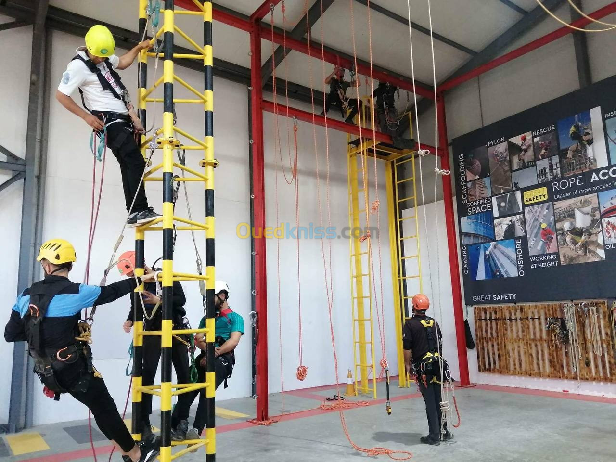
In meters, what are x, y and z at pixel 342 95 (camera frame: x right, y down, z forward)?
(0.63, -2.45, 8.30)

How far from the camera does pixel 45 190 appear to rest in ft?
22.0

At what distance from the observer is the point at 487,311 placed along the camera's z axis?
8.93m

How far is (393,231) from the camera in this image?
10.4 meters

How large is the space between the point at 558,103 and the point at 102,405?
8321mm

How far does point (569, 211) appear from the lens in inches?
305

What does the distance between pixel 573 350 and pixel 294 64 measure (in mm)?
7171

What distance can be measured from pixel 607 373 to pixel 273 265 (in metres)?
5.82

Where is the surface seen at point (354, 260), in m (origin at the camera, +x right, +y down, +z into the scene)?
(1.03, 0.65, 10.23)

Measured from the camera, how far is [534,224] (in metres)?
8.23

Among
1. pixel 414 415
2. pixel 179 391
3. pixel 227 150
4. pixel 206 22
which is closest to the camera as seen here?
pixel 179 391

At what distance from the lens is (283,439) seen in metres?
5.32

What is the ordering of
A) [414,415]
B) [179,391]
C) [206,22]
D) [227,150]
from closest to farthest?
[179,391] < [206,22] < [414,415] < [227,150]

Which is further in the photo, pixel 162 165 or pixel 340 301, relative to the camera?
pixel 340 301

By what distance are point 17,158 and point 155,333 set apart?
4.77 m

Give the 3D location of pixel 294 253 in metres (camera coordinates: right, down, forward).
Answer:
(-0.28, 0.46, 9.23)

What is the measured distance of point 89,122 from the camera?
3.36 m

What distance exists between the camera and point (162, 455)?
278 centimetres

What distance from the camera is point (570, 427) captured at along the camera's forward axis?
548cm

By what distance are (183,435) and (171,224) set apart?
2.60 m

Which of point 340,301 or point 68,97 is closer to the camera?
point 68,97

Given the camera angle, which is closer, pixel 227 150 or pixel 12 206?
pixel 12 206

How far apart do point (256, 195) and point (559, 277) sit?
17.5 ft
